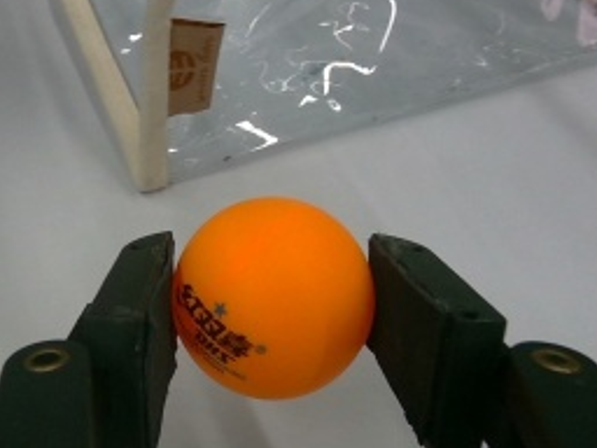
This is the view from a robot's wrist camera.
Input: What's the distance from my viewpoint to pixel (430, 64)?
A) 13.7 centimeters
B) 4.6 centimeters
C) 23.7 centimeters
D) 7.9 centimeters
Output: C)
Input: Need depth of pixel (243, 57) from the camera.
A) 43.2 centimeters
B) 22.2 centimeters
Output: B)
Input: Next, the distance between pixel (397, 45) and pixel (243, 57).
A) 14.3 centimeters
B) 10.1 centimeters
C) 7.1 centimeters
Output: C)
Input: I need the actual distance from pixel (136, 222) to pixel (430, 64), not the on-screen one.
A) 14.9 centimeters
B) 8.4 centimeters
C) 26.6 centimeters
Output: A)
